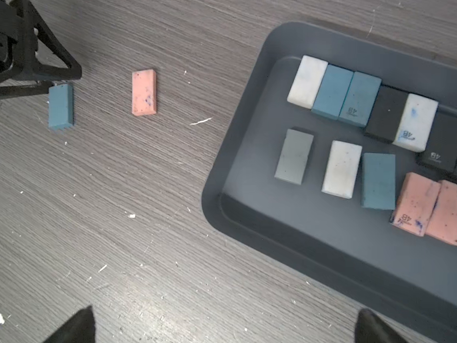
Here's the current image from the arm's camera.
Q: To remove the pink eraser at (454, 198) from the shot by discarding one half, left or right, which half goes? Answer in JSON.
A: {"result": "right"}
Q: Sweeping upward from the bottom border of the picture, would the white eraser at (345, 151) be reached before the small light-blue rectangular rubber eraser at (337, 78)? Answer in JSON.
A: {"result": "yes"}
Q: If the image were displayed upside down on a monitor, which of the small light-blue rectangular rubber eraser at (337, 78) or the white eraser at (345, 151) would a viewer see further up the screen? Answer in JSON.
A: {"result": "the white eraser"}
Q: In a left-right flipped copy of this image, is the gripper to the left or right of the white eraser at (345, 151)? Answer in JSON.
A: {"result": "right"}
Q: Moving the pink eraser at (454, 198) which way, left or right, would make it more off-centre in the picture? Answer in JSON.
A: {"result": "right"}
